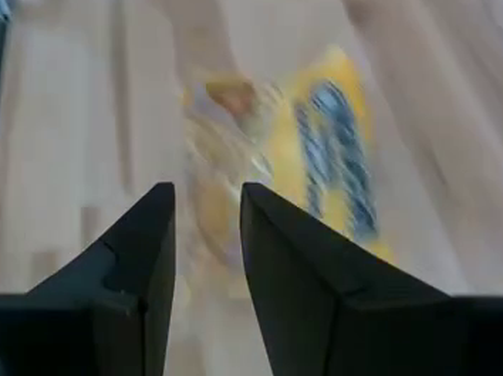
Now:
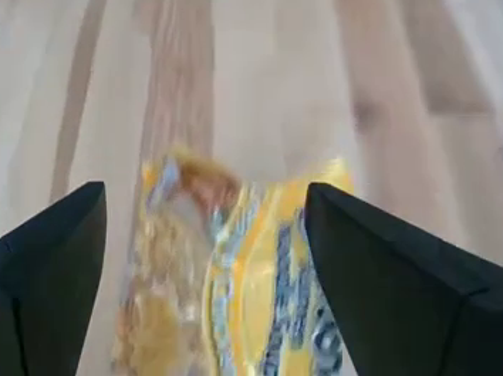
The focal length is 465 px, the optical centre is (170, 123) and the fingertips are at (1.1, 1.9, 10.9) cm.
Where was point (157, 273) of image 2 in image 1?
[208, 164]
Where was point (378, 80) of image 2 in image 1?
out of view
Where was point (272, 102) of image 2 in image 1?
[279, 29]
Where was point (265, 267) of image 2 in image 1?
[291, 139]
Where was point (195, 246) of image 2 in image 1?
[232, 137]
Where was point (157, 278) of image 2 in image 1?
[209, 168]
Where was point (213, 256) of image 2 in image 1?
[249, 141]
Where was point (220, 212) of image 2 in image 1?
[248, 110]
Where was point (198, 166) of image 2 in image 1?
[223, 85]
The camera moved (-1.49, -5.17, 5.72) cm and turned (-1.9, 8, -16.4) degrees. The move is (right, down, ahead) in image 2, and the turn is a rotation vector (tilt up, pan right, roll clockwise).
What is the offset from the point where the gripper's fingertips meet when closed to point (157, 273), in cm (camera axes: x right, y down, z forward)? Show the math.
Match in image 1: (208, 164)
Lens distortion: small
Corrected for the turn = (208, 164) rotated by (1.9, -8, 16.4) degrees = (133, 148)
Parallax in y = 148 - 273 = -125 px
Pixels from centre = 148 - 123 = 25 px
Depth = (focal length · move down - pixels from centre · move ahead) / parallax = (465 · (-5.17) - 25 · 5.72) / (-125) = (-2404.05 - 143) / (-125) = -2547.05 / (-125) = 20.4 cm
Right of the camera = (x - centre x) · depth / focal length = (157 - 170) · 20.4 / 465 = -0.6 cm
Down from the camera = (y - centre y) · depth / focal length = (273 - 123) · 20.4 / 465 = 6.6 cm
From the fingertips = (right, down, depth) - fingertips = (-0.6, 6.6, 20.4) - (1.1, 1.9, 10.9) = (-1.7, 4.7, 9.5) cm
Between the fingers? no
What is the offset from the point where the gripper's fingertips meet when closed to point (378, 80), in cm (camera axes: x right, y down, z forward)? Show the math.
Match in image 1: out of view, so can't triangulate
Depth ≈ 30.5 cm
Right of the camera ≈ 13.8 cm
Down from the camera ≈ -2.9 cm
From the fingertips = (right, down, depth) - fingertips = (13.8, -2.9, 30.5) - (1.1, 1.9, 10.9) = (12.7, -4.8, 19.6) cm
Between the fingers? no
